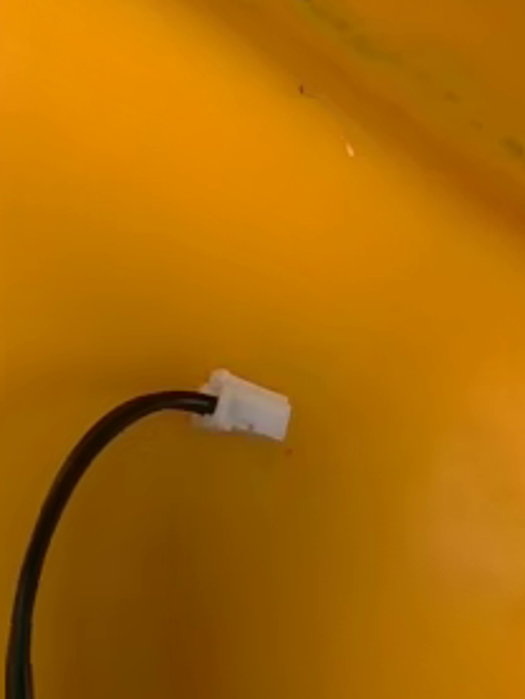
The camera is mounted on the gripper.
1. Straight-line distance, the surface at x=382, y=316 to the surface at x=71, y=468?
about 3.7 centimeters
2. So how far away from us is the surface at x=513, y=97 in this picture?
about 9.3 centimeters
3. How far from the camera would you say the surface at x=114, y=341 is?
about 9.9 centimeters
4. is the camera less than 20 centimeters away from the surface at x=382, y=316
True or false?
true
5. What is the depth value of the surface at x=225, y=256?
about 10.2 centimeters
